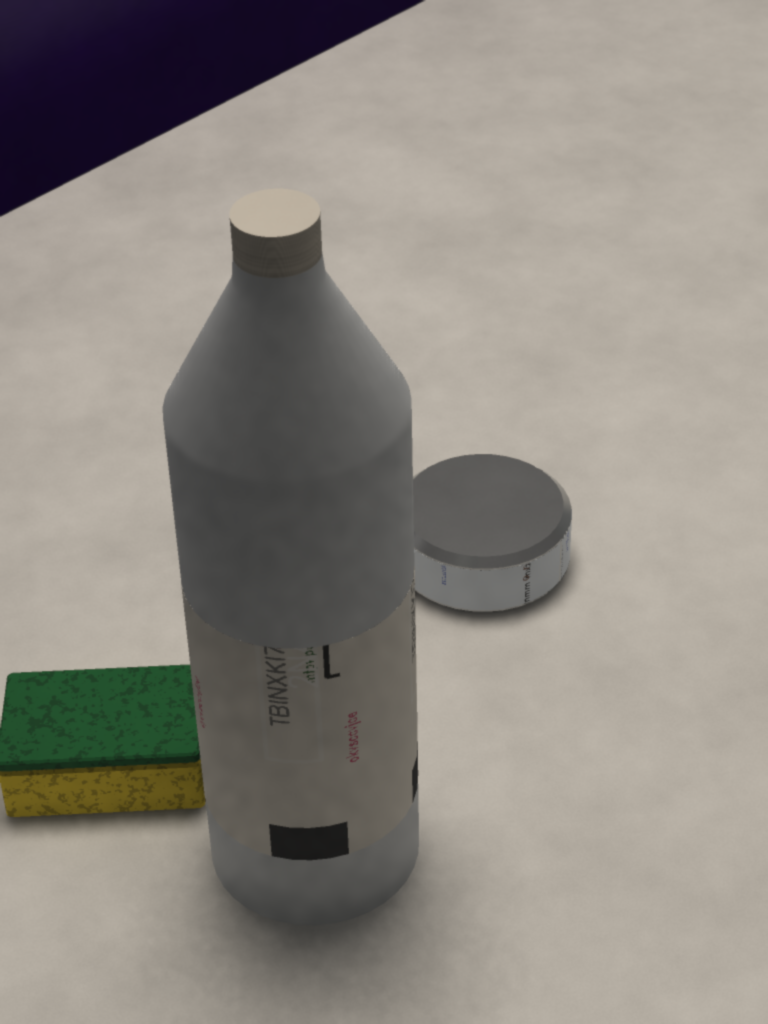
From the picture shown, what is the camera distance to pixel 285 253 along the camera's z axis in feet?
2.27

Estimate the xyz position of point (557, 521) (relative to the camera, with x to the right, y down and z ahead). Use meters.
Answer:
(0.082, 0.004, 1.003)

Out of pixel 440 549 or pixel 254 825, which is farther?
pixel 440 549

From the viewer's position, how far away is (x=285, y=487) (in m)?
0.72

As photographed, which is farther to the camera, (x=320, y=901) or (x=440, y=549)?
(x=440, y=549)

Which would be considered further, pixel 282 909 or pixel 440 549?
pixel 440 549

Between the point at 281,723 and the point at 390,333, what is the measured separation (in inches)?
17.14

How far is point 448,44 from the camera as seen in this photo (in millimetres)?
1447

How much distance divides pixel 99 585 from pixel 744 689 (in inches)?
12.26

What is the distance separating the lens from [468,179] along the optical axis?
1.31 meters

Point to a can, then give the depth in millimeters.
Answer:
[489,532], 998 millimeters

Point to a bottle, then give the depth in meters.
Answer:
[298, 579], 0.744 meters

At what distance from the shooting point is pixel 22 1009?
836mm

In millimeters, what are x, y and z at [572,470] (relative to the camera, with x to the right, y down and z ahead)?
(97, -21, 1088)

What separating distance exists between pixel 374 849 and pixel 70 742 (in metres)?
0.14

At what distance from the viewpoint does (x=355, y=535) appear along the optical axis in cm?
74.0

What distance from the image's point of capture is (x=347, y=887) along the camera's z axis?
85.4 cm

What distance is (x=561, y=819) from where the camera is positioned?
90.6 centimetres

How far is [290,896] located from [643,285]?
497mm
